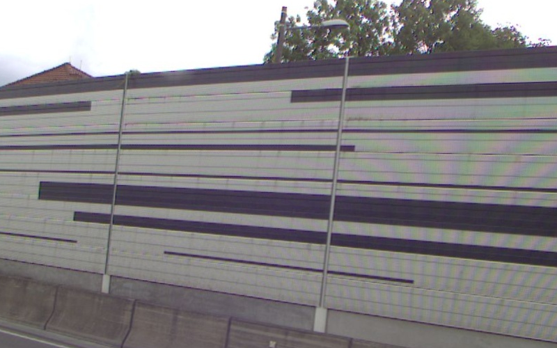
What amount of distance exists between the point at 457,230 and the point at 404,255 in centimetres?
90

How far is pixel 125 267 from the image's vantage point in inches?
535

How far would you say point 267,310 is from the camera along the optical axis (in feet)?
38.8

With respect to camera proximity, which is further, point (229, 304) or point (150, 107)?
point (150, 107)

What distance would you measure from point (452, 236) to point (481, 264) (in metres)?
0.60

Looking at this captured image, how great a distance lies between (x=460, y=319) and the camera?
10.2m

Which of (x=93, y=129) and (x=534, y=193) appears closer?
(x=534, y=193)

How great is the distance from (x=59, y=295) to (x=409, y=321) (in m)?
6.39

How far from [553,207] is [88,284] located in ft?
29.9

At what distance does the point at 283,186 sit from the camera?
11960 millimetres

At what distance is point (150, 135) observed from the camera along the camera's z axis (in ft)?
45.2

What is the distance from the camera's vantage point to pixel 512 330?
9822 millimetres

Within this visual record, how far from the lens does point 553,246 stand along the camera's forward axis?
9.78 metres

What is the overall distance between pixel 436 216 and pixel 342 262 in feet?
5.50

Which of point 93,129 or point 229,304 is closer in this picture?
point 229,304

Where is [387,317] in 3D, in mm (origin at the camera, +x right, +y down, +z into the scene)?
(1708, 2182, 10733)

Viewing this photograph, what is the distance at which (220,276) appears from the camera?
12.4 metres

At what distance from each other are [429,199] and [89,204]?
24.1ft

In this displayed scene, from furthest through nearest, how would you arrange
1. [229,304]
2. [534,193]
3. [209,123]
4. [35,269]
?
[35,269] → [209,123] → [229,304] → [534,193]

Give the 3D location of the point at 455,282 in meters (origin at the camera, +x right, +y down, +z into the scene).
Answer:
(2.64, 1.58, 10.31)

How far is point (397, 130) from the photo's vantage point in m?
11.1

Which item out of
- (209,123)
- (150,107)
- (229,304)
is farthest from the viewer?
(150,107)

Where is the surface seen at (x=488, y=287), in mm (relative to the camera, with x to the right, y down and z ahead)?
(3053, 1600, 10090)
